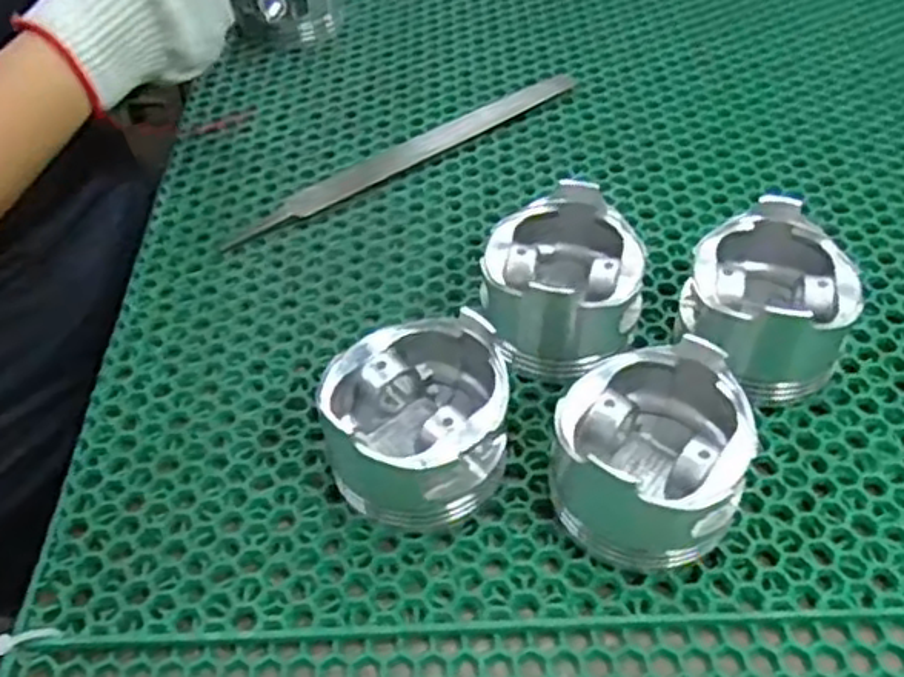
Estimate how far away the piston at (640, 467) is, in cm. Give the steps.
Endpoints: (655, 345), (655, 570)
Real size ≈ 8.6 cm
Apparent size = 570 - 345 = 225 px
Focal length ≈ 910 px
Distance from the camera = focal length × real size / apparent size = 910 × 8.6 / 225 = 34.8 cm
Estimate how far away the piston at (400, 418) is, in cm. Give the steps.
Endpoints: (417, 320), (419, 532)
Real size ≈ 8.6 cm
Apparent size = √((419 - 417)² + (532 - 320)²) = 212 px
Distance from the camera = focal length × real size / apparent size = 910 × 8.6 / 212 = 36.9 cm
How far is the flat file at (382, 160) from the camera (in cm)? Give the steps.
Endpoints: (227, 242), (570, 76)
Real size ≈ 22.2 cm
Apparent size = √((570 - 227)² + (242 - 76)²) = 381 px
Distance from the camera = focal length × real size / apparent size = 910 × 22.2 / 381 = 53.0 cm
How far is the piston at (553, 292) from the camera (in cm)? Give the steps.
Endpoints: (562, 179), (562, 380)
Real size ≈ 9.3 cm
Apparent size = 380 - 179 = 201 px
Distance from the camera = focal length × real size / apparent size = 910 × 9.3 / 201 = 42.1 cm
